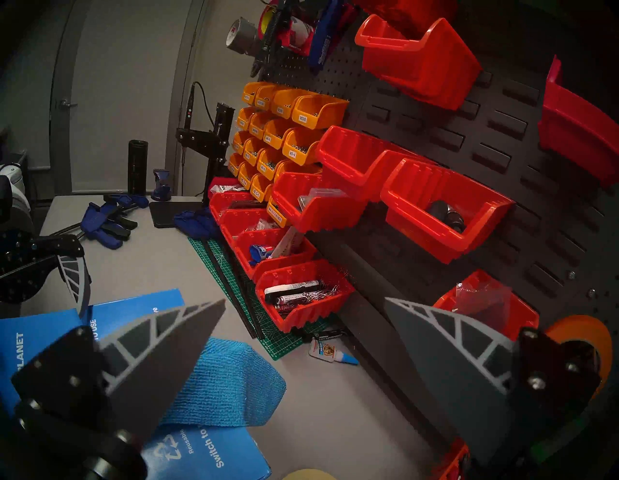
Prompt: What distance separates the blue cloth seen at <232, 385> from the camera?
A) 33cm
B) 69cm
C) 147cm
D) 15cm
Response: D

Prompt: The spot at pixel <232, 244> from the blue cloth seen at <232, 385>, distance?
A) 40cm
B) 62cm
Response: A

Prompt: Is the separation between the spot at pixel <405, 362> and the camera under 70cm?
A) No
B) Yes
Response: B

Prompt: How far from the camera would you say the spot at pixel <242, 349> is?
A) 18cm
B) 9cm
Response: A

